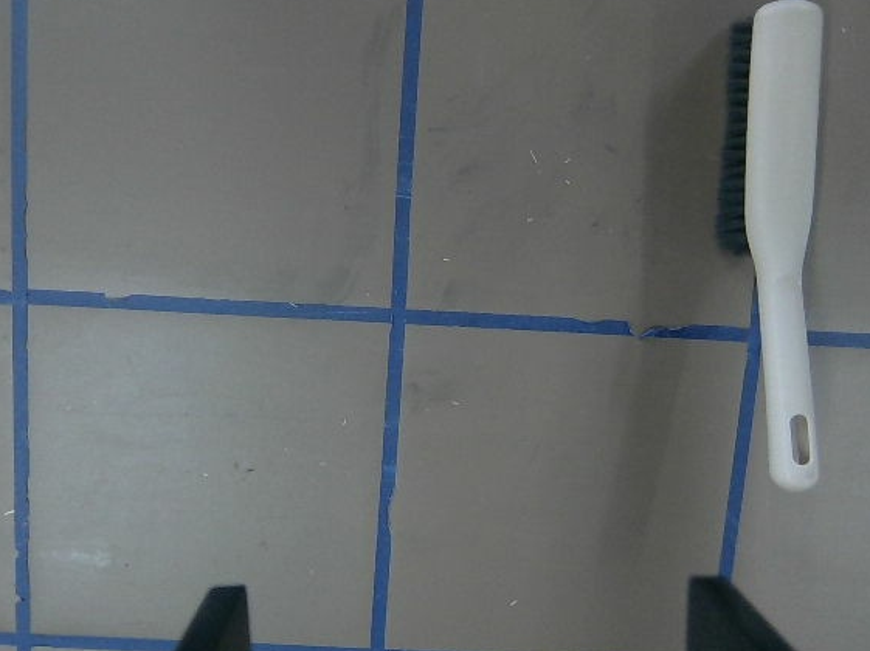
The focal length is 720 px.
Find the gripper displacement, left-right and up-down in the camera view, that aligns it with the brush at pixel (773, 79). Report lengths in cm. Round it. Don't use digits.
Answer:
nineteen centimetres to the right, eighteen centimetres up
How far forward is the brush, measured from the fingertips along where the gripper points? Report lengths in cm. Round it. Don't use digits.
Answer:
twenty-six centimetres
